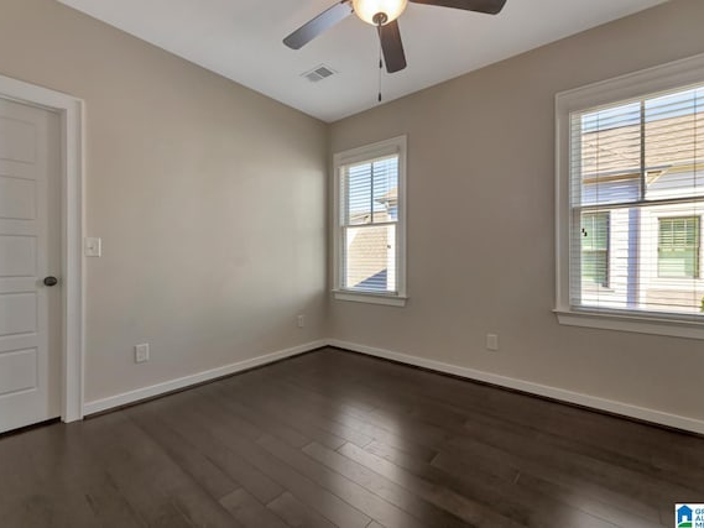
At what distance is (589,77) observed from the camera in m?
2.59

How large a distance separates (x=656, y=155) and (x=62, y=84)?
4.05m

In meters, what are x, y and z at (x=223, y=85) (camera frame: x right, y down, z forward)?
(-1.21, -1.67, 3.19)

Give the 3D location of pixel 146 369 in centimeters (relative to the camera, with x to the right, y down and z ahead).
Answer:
(-165, 84, 270)

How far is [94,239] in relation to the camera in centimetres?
240

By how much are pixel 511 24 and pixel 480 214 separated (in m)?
1.42

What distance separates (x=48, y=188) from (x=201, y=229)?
1.06 m

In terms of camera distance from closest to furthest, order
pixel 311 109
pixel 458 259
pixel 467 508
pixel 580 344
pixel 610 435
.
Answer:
pixel 467 508 < pixel 610 435 < pixel 580 344 < pixel 458 259 < pixel 311 109

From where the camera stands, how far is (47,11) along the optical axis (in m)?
2.19

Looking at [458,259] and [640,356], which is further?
[458,259]

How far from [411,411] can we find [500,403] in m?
0.72

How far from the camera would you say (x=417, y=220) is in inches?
138

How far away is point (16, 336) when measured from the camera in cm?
216

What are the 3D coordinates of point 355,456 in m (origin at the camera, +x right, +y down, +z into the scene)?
(0.02, 1.10, 1.97)

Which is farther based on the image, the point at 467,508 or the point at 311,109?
the point at 311,109

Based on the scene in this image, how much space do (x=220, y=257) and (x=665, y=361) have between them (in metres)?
3.51

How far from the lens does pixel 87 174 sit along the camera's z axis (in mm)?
2360

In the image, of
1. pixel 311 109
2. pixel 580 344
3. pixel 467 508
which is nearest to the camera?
pixel 467 508

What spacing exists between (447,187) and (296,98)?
6.06 ft

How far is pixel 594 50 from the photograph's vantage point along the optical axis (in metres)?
2.57

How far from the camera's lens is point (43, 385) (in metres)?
2.27

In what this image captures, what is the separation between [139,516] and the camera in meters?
1.49

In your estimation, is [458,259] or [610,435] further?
[458,259]
